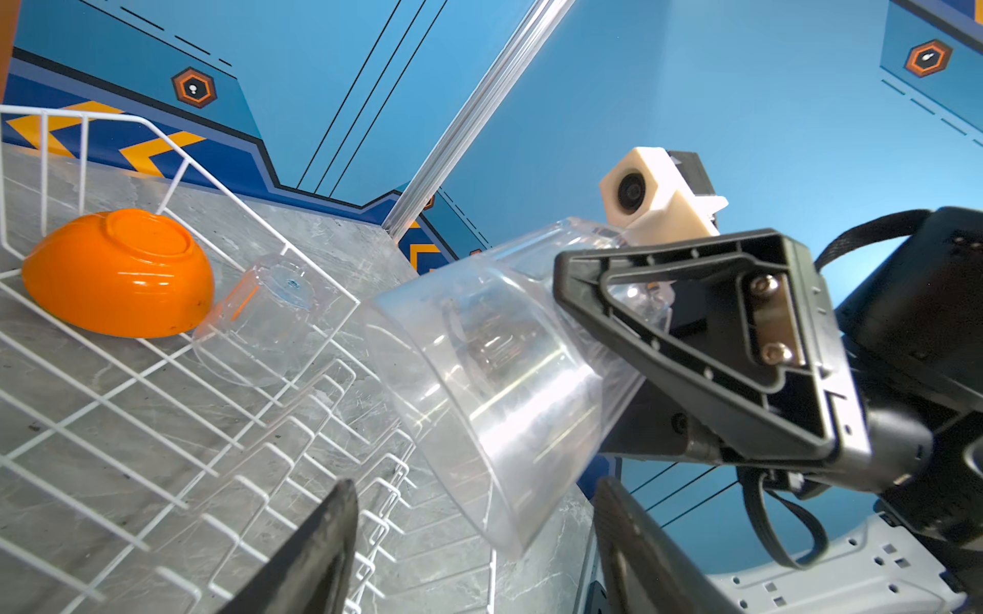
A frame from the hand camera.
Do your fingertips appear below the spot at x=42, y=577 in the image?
no
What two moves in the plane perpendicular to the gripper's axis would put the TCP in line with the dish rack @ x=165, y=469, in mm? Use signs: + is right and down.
[-230, 131]
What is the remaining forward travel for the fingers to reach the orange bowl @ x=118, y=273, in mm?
181
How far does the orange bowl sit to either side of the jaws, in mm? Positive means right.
-268
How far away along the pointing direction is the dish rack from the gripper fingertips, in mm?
117
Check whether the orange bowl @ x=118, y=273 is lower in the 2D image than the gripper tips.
no
